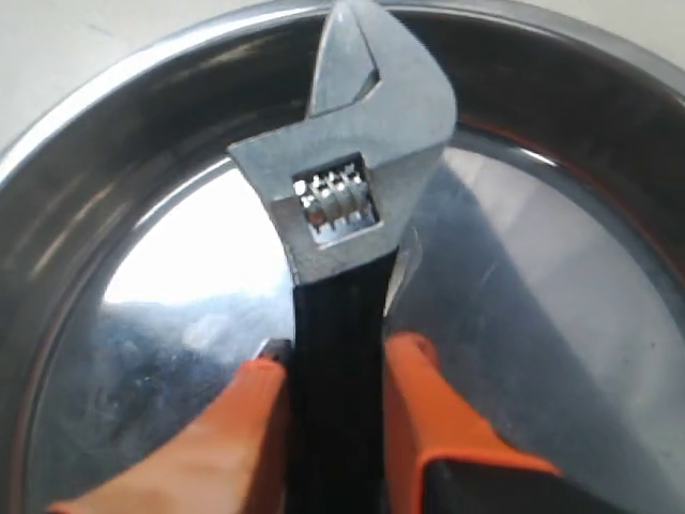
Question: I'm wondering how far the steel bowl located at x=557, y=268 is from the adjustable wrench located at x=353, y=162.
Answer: roughly 7.0 centimeters

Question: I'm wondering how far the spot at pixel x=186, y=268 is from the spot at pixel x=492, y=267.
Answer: roughly 8.2 centimeters

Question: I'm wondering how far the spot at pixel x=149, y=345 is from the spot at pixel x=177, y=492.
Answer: roughly 8.5 centimeters

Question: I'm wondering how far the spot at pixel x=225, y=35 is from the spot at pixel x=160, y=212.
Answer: roughly 5.2 centimeters

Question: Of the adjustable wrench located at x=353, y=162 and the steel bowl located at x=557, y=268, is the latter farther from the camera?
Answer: yes

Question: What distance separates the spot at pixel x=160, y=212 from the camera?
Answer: roughly 14.8 centimeters

